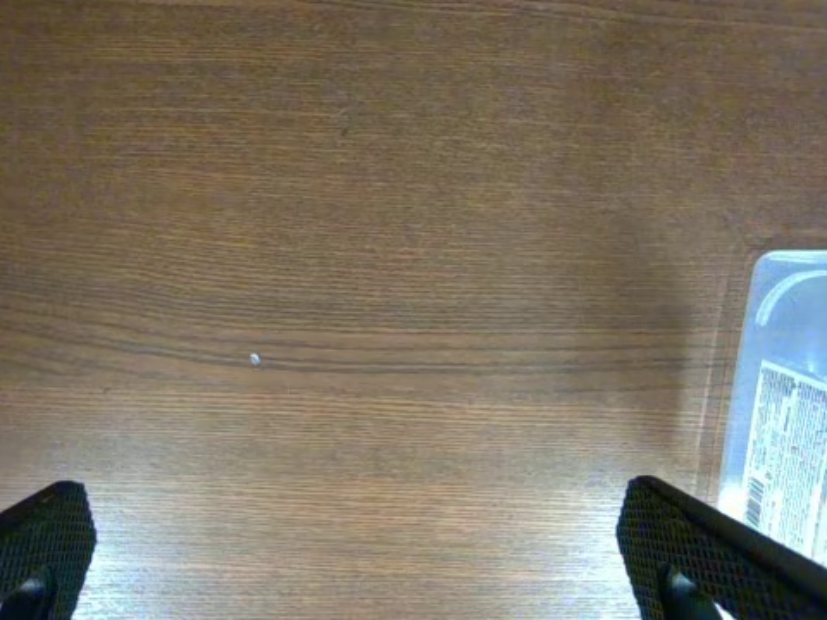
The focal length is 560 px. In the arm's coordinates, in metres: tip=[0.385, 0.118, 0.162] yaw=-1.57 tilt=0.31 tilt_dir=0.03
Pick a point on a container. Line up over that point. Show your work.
Container: at (819, 333)
Spot straight below the gripper: (363, 327)
Offset right in the image ≈ 0.225 m
Offset up in the image ≈ 0.000 m
Image right, in the arm's axes = (cos(yaw), sin(yaw)) = (cos(-1.57), sin(-1.57)) = (0.001, -1.000)
Image up, in the arm's axes = (-sin(yaw), cos(yaw)) = (1.000, 0.001)
Move = offset right * image right + offset up * image up = 0.225 * (0.001, -1.000) + 0.000 * (1.000, 0.001) = (0.000, -0.225) m
Goal = tip + move = (0.385, 0.118) + (0.000, -0.225) = (0.385, -0.107) m
Distance to move = sqrt(0.000^2 + (-0.225)^2) = 0.225 m
Lined up already (within 0.02 m)? 0.225 >= 0.02, so no
